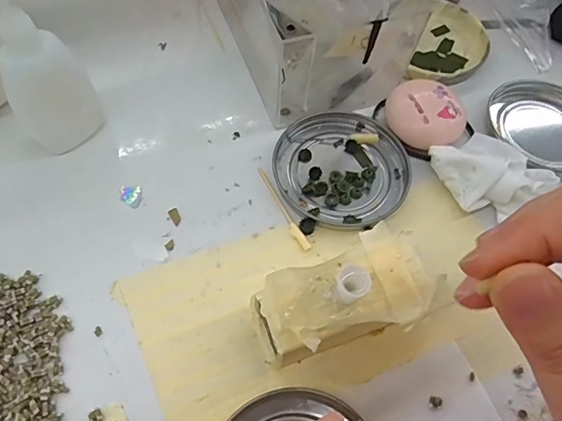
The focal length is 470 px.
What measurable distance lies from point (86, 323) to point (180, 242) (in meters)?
0.061

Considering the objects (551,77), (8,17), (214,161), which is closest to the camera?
(8,17)

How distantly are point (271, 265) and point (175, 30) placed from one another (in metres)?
0.191

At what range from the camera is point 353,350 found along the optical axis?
0.230 meters

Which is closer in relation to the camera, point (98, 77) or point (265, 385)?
point (265, 385)

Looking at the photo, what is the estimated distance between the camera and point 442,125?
277 mm

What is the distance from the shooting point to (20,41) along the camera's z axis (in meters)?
0.225

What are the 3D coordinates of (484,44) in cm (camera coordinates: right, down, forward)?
(14.5, -11.9, 33.3)

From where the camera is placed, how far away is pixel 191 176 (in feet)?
0.902

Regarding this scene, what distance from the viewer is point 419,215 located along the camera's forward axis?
272mm

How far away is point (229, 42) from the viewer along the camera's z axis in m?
0.330

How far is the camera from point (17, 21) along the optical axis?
220 millimetres

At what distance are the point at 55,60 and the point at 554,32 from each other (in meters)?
0.337

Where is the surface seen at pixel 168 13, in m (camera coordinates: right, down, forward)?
(-0.082, -0.143, 0.341)

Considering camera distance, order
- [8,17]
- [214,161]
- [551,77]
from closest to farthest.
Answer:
[8,17] → [214,161] → [551,77]

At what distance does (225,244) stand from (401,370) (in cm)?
11.1

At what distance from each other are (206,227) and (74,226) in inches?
2.82

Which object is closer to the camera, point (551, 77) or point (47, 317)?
point (47, 317)

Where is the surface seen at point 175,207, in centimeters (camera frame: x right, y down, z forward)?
(-6.0, -0.2, 26.4)

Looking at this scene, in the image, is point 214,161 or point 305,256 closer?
point 305,256

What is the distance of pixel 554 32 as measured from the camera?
34.3cm

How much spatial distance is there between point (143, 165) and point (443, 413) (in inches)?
8.12

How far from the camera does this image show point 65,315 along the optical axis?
0.760 feet
